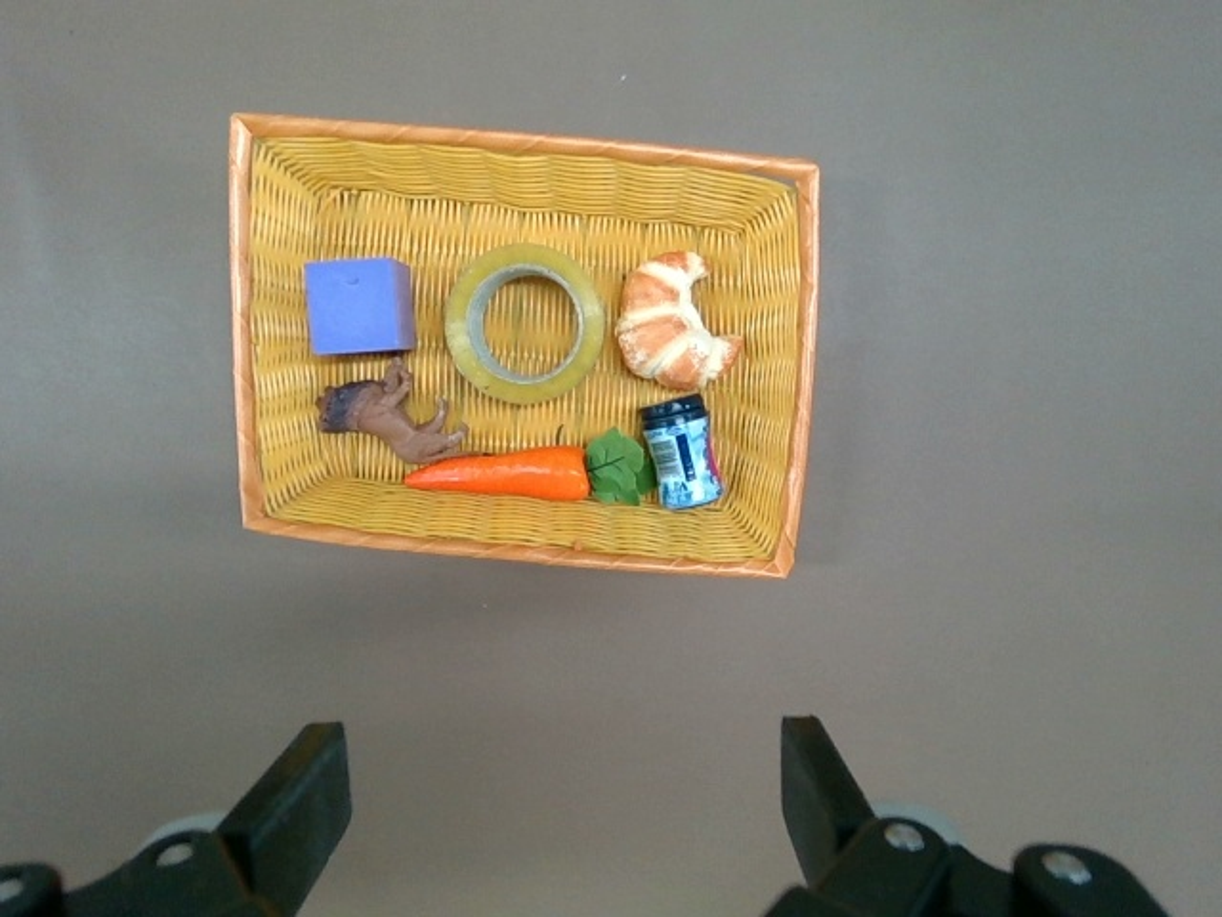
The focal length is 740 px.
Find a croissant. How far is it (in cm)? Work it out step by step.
Pixel: (669, 344)
Edge pixels: (641, 264), (701, 386)
Size in pixels = √((701 - 641)² + (386 - 264)²) = 136 px
Physical size ≈ 9.6 cm
Distance from the camera = focal length × physical size / size in pixels = 740 × 9.6 / 136 = 52.2 cm
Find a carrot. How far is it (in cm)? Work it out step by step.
Pixel: (548, 472)
Edge pixels: (409, 472), (585, 472)
Size in pixels = 585 - 409 = 176 px
Physical size ≈ 13.4 cm
Distance from the camera = focal length × physical size / size in pixels = 740 × 13.4 / 176 = 56.3 cm
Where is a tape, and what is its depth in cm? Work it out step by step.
Pixel: (524, 258)
Edge pixels: (468, 266), (580, 379)
Size in pixels = √((580 - 468)² + (379 - 266)²) = 159 px
Physical size ≈ 10.9 cm
Distance from the camera = focal length × physical size / size in pixels = 740 × 10.9 / 159 = 50.7 cm
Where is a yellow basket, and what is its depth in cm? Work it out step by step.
Pixel: (430, 199)
Edge pixels: (234, 326), (814, 369)
Size in pixels = √((814 - 234)² + (369 - 326)²) = 582 px
Physical size ≈ 39.4 cm
Distance from the camera = focal length × physical size / size in pixels = 740 × 39.4 / 582 = 50.1 cm
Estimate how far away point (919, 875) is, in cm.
9.6
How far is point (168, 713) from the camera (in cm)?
59.6
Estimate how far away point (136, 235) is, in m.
0.56
